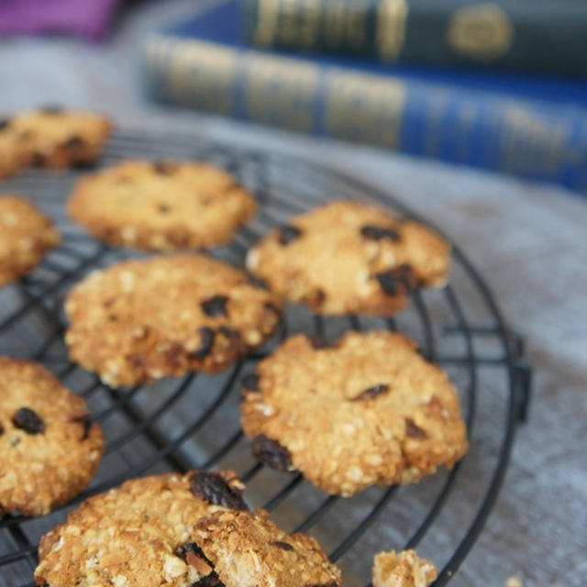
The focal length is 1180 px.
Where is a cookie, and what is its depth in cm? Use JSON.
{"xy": [353, 412], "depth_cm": 36.1}
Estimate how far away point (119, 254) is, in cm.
46.2
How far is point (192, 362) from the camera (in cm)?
38.0
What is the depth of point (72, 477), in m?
0.354
